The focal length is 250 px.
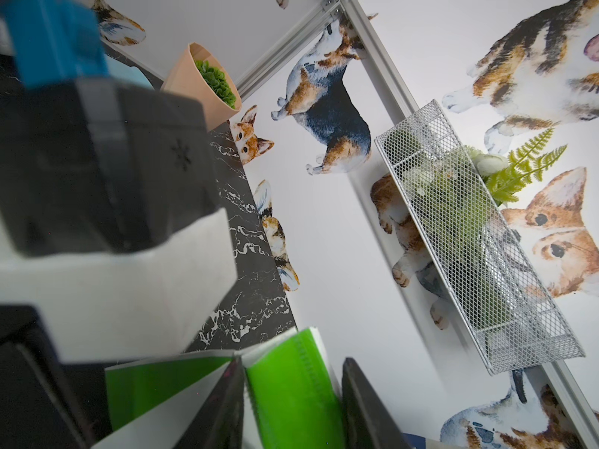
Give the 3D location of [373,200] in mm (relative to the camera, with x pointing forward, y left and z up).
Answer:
(565, -164, 49)

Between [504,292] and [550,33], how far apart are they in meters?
0.455

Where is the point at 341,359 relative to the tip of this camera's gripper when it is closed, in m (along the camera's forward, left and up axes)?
(0.469, -0.096, -0.231)

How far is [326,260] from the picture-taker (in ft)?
1.961

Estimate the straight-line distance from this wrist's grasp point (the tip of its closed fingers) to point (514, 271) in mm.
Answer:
394

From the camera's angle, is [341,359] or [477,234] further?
[341,359]

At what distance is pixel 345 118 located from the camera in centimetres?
60.9

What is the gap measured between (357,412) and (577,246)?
0.572 metres

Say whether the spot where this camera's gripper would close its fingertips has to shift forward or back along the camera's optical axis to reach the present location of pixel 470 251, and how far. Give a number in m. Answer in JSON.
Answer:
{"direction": "forward", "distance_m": 0.286}

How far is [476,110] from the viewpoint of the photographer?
502 mm

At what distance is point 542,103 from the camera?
1.517ft

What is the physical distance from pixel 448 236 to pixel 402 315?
20.5 cm

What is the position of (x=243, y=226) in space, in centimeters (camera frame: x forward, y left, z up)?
(55.8, 12.7, -0.5)

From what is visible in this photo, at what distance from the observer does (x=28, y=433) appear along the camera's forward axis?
70mm

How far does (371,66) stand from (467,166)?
13.57 inches

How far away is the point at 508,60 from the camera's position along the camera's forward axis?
1.603ft

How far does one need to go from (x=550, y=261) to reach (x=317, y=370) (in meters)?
0.549

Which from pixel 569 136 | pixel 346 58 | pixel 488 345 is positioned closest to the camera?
pixel 488 345

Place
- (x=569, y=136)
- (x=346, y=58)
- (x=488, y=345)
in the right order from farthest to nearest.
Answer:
(x=346, y=58)
(x=569, y=136)
(x=488, y=345)

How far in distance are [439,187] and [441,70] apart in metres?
0.288

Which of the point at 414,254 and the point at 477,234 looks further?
the point at 414,254

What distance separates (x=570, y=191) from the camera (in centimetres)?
43.7

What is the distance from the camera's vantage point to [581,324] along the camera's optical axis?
1.379 ft

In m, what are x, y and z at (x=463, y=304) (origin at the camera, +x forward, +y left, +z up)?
(0.383, -0.247, -0.113)

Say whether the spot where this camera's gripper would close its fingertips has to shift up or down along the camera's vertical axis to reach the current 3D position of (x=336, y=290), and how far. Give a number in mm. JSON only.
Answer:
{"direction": "down", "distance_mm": 92}

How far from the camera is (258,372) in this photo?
0.093 m
